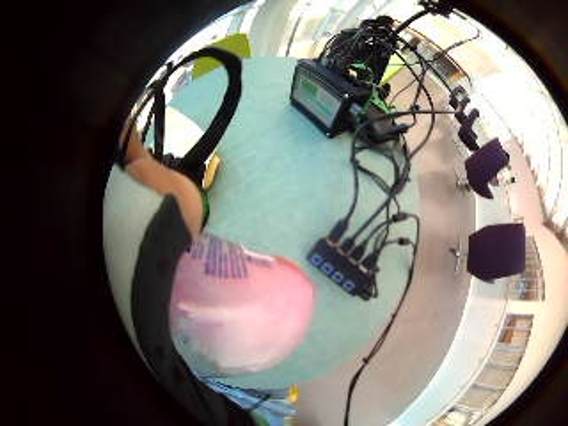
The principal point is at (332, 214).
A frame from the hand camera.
* **lens-to-spot at (368,306) distance:** 212 millimeters
* **depth to the spot at (371,244):** 235 millimeters
* **estimated depth of the spot at (288,158):** 204 millimeters
* **the spot at (338,258) depth (from camera):** 180 millimeters
* **spatial distance the spot at (288,158) to the spot at (368,306):** 273 millimeters
* **the spot at (350,245)/the spot at (352,171) closer to camera:** The spot at (350,245)
